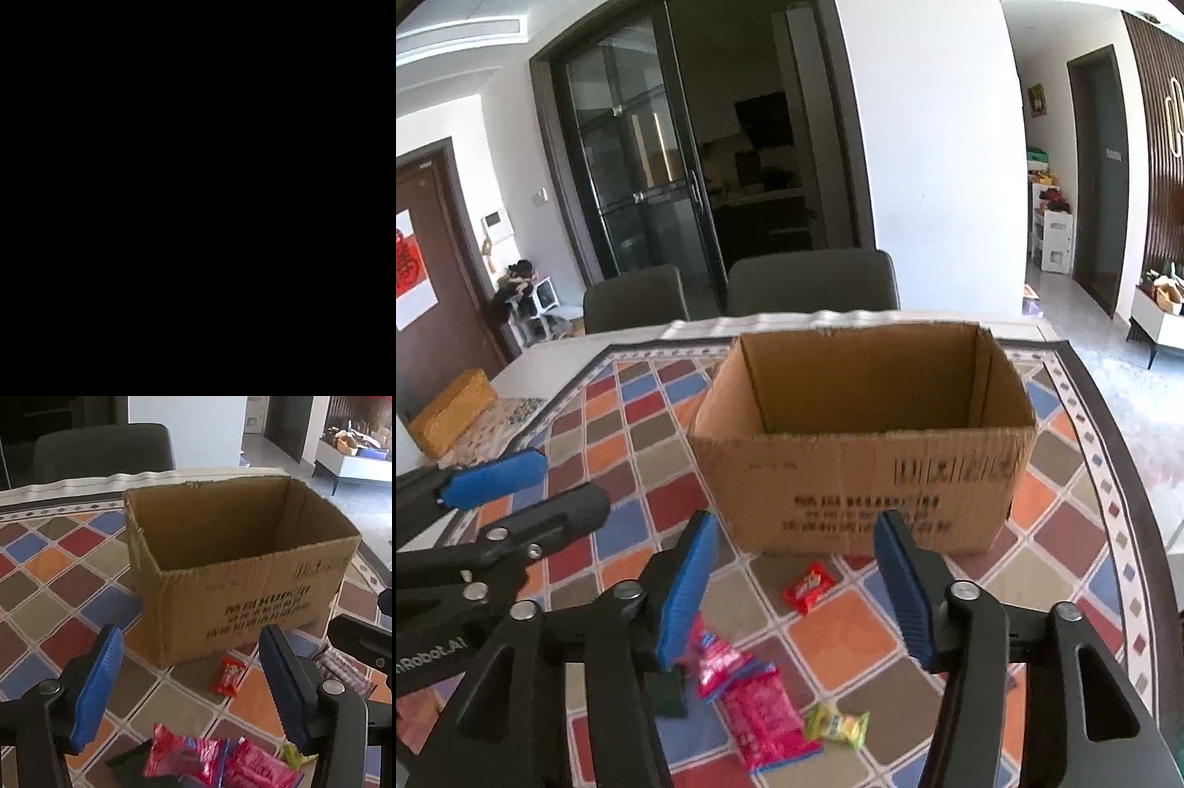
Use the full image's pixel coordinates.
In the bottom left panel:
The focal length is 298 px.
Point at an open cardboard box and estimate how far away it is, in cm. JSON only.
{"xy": [243, 564], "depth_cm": 24.2}
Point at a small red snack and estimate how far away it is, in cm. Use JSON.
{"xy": [229, 675], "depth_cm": 30.3}
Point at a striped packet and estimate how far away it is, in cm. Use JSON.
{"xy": [344, 671], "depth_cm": 31.0}
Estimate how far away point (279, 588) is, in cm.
28.4
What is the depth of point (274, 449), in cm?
312.6
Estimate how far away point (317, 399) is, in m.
2.308
